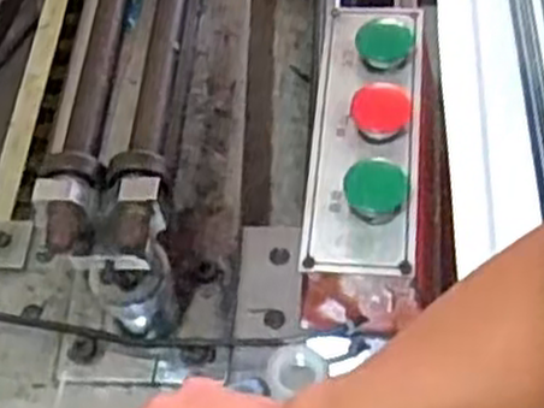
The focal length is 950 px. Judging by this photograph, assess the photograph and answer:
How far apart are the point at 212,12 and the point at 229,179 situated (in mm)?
182

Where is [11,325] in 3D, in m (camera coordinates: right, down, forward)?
(-0.191, 0.089, 0.696)

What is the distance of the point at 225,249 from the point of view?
27.45 inches

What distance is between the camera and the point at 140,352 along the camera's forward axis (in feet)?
2.193

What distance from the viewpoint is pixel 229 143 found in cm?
75.3

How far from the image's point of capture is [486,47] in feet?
3.121

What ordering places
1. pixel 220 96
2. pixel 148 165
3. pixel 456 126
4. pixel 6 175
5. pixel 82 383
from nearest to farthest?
pixel 148 165 → pixel 82 383 → pixel 220 96 → pixel 6 175 → pixel 456 126

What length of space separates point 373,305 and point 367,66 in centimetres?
16.8

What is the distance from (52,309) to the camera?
0.704 m

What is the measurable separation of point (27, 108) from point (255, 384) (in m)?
0.402

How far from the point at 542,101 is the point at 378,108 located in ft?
1.314

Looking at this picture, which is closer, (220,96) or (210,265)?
(210,265)

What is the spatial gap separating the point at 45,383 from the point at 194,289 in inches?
4.81

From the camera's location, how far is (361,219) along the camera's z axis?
23.93 inches

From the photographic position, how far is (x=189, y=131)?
2.494 feet

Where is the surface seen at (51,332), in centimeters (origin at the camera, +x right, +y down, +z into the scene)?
(-15.8, 9.2, 68.2)

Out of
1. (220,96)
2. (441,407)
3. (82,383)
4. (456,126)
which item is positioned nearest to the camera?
(441,407)

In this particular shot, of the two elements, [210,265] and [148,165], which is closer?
[148,165]

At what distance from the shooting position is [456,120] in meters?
0.981

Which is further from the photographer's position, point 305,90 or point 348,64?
point 305,90

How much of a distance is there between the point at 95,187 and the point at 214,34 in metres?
0.284

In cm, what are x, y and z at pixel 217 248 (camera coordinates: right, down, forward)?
(-4.0, 3.2, 69.7)

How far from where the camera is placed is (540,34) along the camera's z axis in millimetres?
949
